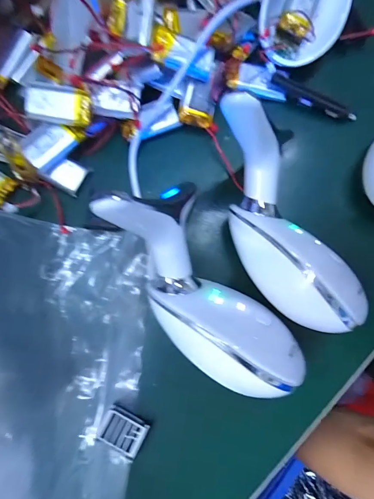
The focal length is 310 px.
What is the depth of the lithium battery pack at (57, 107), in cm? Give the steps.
Endpoints: (24, 98), (91, 109)
Physical size ≈ 3.9 cm
Size in pixels = √((91 − 24)² + (109 − 98)²) = 68 px
Distance from the camera = focal length × physical size ÷ size in pixels = 310 × 3.9 ÷ 68 = 17.8 cm
